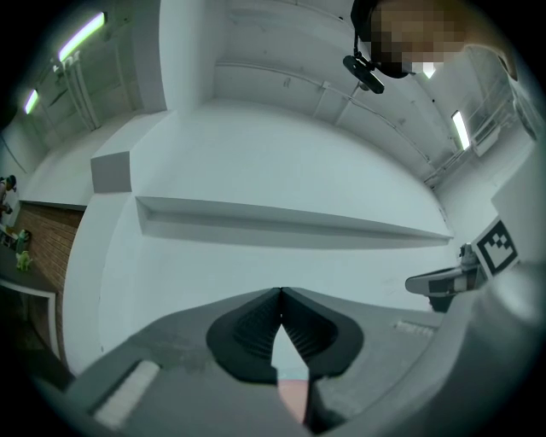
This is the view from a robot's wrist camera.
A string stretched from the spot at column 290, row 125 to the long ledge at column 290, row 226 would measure 105.5 centimetres.
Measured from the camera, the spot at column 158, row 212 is 58.2 centimetres away.
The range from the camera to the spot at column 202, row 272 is 52.9 centimetres.
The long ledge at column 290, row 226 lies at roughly 76.0 centimetres from the camera.
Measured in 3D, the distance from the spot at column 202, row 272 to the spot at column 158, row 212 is 44.5 centimetres.
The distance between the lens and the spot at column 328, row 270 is 69.0 centimetres.
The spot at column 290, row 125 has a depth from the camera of 111.5 centimetres.
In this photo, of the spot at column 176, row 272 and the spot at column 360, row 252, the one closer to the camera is the spot at column 176, row 272.
